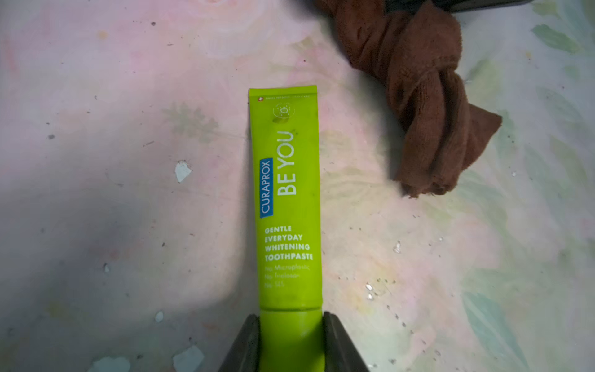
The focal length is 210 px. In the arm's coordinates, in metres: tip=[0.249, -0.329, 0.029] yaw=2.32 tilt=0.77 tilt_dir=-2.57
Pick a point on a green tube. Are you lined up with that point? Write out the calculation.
Green tube: pixel (284, 109)
Where the gripper would land if lowered straight down: (292, 312)
Gap right in the image ~ -0.005 m
Gap up in the image ~ 0.102 m
Image right, in the arm's axes = (cos(yaw), sin(yaw)) = (cos(2.32), sin(2.32)) = (-0.681, 0.732)
Image up, in the arm's axes = (-sin(yaw), cos(yaw)) = (-0.732, -0.681)
Move = gap right * image right + gap up * image up = -0.005 * (-0.681, 0.732) + 0.102 * (-0.732, -0.681) = (-0.071, -0.073) m
Goal = tip + move = (0.249, -0.329) + (-0.071, -0.073) = (0.178, -0.402) m
Length of the move = sqrt((-0.071)**2 + (-0.073)**2) = 0.102 m
Lined up (within 0.02 m)? 0.102 >= 0.02, so no
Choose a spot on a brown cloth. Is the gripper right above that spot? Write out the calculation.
Brown cloth: pixel (406, 48)
Where the gripper would land if lowered straight down: (292, 312)
Gap right in the image ~ 0.067 m
Gap up in the image ~ 0.135 m
Image right, in the arm's axes = (cos(yaw), sin(yaw)) = (cos(2.32), sin(2.32)) = (-0.681, 0.732)
Image up, in the arm's axes = (-sin(yaw), cos(yaw)) = (-0.732, -0.681)
Move = gap right * image right + gap up * image up = 0.067 * (-0.681, 0.732) + 0.135 * (-0.732, -0.681) = (-0.144, -0.043) m
Goal = tip + move = (0.249, -0.329) + (-0.144, -0.043) = (0.105, -0.372) m
Length of the move = sqrt((-0.144)**2 + (-0.043)**2) = 0.150 m
Lined up (within 0.02 m)? 0.150 >= 0.02, so no
